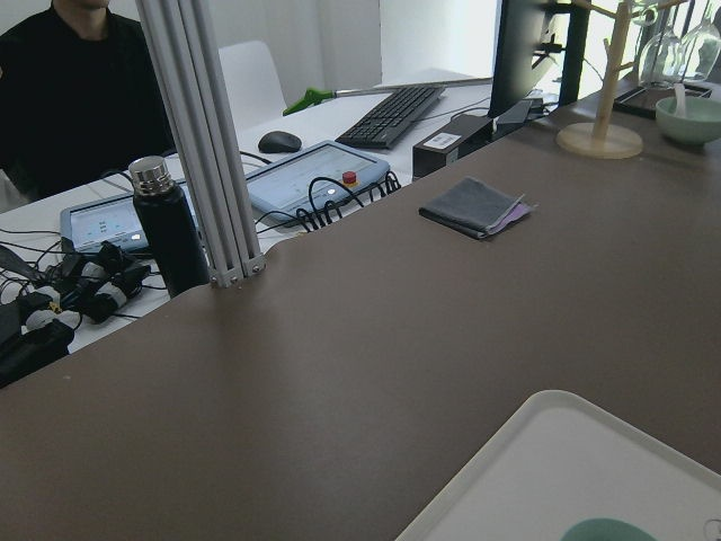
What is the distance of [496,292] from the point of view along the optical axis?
632 millimetres

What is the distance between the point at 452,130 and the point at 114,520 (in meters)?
0.976

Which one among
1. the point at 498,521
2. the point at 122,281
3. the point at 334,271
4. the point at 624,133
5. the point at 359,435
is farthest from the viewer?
the point at 624,133

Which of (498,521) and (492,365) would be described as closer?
(498,521)

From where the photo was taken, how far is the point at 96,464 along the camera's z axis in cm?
46.8

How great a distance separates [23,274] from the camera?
82.2cm

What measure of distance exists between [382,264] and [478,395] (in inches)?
9.52

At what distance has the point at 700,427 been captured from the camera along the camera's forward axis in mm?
463

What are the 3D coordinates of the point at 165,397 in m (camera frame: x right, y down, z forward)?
(-0.197, 0.124, 0.527)

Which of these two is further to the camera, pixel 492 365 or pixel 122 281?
pixel 122 281

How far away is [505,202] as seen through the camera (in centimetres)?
78.5

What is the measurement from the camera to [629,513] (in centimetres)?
40.1

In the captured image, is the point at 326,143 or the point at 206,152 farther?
the point at 326,143

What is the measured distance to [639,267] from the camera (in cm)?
65.5

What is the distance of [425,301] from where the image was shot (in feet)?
2.053

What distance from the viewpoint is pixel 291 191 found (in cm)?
103.1

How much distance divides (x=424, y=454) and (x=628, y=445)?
0.175 metres

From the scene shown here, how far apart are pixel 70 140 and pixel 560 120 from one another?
120.2cm

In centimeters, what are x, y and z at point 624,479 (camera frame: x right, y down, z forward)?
(21.4, 16.7, 42.4)

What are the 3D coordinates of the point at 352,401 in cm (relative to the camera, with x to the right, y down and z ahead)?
(-0.9, 12.4, 50.9)

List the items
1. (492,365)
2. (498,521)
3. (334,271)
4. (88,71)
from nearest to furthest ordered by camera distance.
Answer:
1. (498,521)
2. (492,365)
3. (334,271)
4. (88,71)

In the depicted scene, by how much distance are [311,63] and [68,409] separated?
2.430 meters

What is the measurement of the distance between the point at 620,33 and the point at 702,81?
20.04 inches
